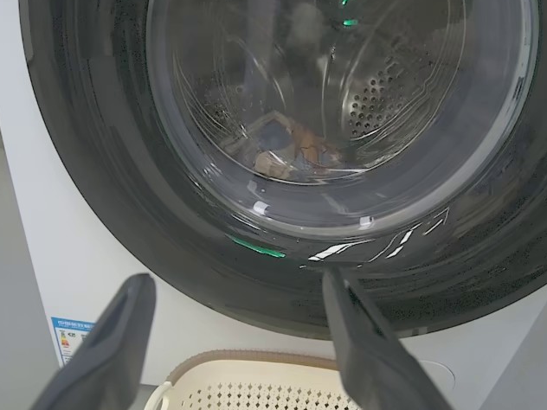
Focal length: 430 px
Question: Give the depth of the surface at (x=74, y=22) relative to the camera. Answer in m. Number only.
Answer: 0.300

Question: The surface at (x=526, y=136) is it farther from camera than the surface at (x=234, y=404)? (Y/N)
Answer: N

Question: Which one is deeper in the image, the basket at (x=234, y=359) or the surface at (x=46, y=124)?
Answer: basket at (x=234, y=359)

